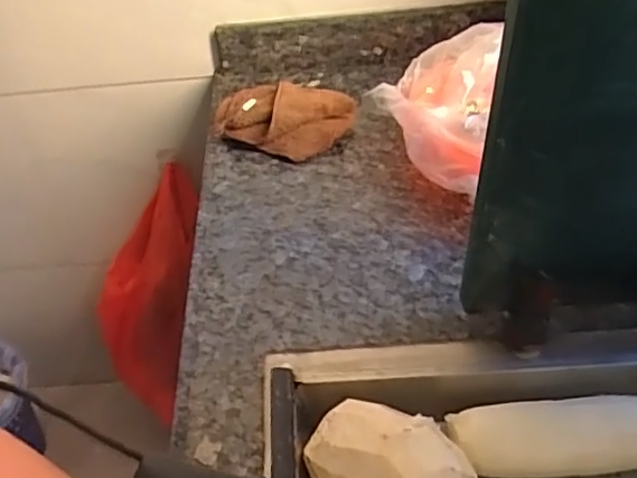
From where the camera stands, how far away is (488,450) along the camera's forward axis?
0.548m

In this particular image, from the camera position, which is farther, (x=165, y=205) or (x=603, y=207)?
(x=165, y=205)

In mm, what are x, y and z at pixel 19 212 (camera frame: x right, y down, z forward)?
(-569, -51, 1179)

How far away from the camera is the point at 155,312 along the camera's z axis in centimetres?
109.0

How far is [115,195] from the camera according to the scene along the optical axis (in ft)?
3.813

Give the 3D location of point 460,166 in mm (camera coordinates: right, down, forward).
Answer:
(147, -77, 684)

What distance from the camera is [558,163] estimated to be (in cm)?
48.3

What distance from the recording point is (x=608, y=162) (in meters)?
0.485

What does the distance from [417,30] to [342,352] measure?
1.804 ft

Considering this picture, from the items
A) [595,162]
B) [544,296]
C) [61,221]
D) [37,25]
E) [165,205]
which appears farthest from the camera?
[61,221]

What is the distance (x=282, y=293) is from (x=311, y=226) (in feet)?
0.343

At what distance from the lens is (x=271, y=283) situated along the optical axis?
0.671m

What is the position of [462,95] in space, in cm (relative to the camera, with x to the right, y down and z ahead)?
(16.4, -16.5, 74.4)

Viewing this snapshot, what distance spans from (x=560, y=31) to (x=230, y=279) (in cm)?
40.2

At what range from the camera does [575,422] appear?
0.558 meters

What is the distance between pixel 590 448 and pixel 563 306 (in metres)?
0.118

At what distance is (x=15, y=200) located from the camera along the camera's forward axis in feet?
3.817

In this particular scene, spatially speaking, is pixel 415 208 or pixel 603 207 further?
pixel 415 208

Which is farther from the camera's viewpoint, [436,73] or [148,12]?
[148,12]

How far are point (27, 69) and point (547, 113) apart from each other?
2.682 ft

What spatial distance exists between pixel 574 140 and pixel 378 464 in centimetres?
27.7

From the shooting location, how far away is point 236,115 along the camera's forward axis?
0.836m

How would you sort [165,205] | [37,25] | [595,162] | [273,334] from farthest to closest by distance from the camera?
[165,205] → [37,25] → [273,334] → [595,162]
